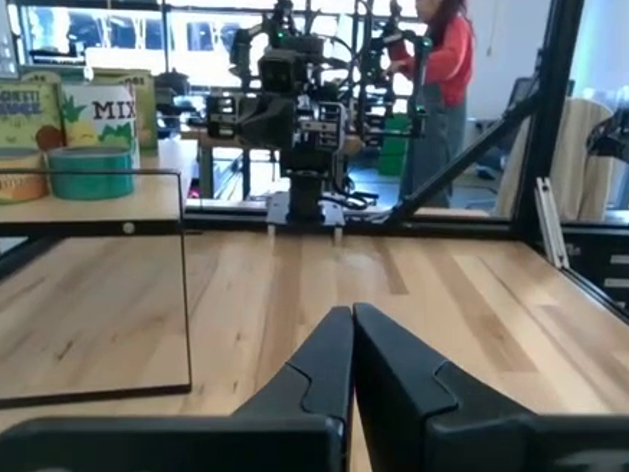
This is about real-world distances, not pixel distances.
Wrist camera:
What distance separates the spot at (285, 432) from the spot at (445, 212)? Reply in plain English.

In the real scene, the spot at (285, 432) and the spot at (445, 212) are separated by 836 mm, point to point.

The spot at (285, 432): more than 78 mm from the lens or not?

Nope

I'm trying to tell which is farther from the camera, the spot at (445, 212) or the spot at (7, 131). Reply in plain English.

Of the pair the spot at (445, 212) and the spot at (7, 131), the one farther out is the spot at (445, 212).

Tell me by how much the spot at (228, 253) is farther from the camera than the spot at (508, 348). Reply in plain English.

How much farther the spot at (228, 253) is than the spot at (508, 348) from the camera: 205 mm.

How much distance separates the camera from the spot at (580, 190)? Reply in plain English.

The range from the camera to the spot at (580, 190) is 2174 mm.

